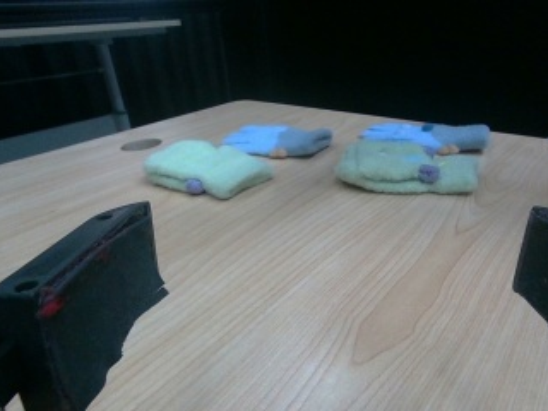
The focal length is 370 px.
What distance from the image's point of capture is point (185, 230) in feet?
0.89

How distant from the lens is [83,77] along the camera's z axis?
5.422ft

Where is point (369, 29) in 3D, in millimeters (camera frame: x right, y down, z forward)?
(198, -366, 756)

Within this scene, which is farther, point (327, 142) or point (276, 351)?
point (327, 142)

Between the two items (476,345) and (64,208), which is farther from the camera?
(64,208)

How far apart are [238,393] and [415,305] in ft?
0.31

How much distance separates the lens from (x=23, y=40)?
1024 millimetres

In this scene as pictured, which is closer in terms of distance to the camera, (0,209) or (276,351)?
(276,351)

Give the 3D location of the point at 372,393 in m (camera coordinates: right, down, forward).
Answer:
(0.039, 0.074, 0.143)

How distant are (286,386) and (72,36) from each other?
1.26m

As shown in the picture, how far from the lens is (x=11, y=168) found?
43.7 cm

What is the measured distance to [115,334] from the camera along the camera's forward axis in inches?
3.16

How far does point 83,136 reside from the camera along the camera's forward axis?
1666 millimetres

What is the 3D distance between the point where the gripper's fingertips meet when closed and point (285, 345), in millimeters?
83

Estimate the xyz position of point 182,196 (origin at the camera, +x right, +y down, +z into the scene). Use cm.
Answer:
(-7.8, -0.8, 32.6)

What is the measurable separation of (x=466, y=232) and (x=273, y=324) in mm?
145

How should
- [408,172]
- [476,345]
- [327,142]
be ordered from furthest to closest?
[327,142] → [408,172] → [476,345]

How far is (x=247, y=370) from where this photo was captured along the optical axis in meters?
0.16

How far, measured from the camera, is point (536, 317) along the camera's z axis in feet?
0.55

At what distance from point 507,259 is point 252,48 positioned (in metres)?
1.13

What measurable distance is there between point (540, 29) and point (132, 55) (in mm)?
1774

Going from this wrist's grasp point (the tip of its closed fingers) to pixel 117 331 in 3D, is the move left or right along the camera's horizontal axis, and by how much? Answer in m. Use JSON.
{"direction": "left", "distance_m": 0.052}

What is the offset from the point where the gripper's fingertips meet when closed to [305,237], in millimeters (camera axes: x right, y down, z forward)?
(3, 15, 138)

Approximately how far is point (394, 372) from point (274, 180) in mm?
216

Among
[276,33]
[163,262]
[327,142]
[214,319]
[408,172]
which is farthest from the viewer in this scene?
[276,33]

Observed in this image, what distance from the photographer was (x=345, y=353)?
0.16 meters

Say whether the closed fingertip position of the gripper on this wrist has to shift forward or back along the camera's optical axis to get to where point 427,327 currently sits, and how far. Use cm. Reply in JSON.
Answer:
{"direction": "forward", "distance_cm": 5.8}
